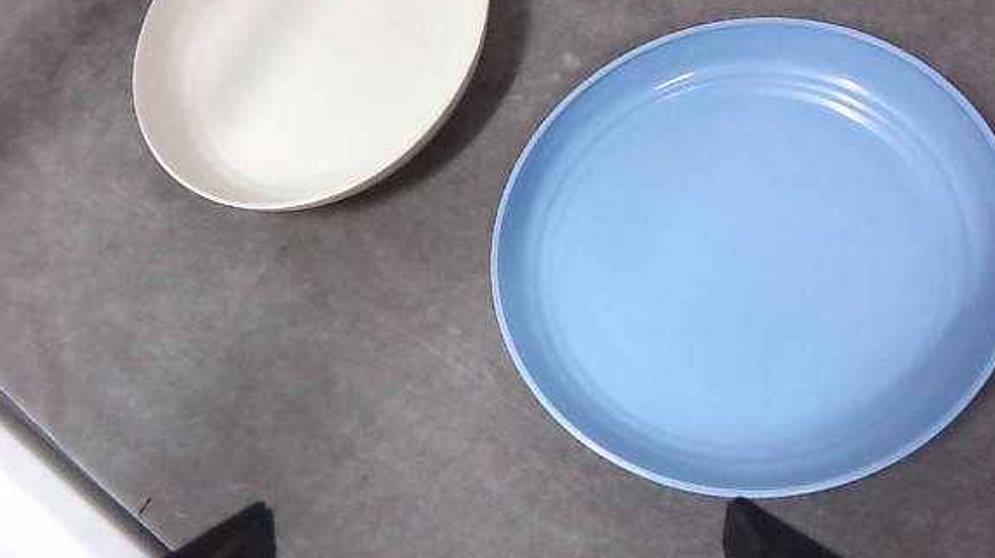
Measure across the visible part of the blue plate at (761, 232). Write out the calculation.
Actual size ≈ 19.7 cm
Edges: (759, 19), (759, 496)
Size in pixels = 496 − 19 = 477 px
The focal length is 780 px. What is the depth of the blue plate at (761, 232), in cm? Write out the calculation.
Distance from the camera = focal length × actual size ÷ size in pixels = 780 × 19.7 ÷ 477 = 32.2 cm
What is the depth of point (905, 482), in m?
0.293
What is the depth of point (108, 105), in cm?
46.0
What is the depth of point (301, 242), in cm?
39.7
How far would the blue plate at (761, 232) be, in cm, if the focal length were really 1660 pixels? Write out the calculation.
Distance from the camera = focal length × actual size ÷ size in pixels = 1660 × 19.7 ÷ 477 = 68.6 cm
